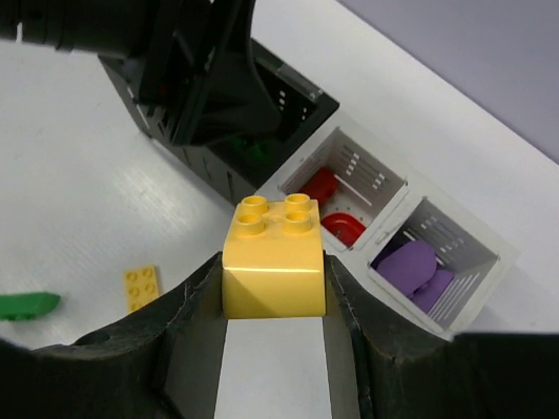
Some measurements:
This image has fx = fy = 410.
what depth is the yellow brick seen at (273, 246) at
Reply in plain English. Somewhere near 5.4 inches.
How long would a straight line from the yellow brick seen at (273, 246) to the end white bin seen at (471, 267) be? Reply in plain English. ~11.0 inches
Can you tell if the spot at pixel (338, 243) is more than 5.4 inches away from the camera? Yes
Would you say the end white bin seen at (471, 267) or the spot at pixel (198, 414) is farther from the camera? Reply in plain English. The more distant is the end white bin seen at (471, 267).
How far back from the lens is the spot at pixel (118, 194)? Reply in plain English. Its depth is about 18.1 inches.
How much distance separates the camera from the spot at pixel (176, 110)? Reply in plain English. It's about 9.2 inches away.
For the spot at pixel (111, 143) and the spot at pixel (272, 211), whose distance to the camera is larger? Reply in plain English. That would be the spot at pixel (111, 143).
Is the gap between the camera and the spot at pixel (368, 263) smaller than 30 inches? Yes
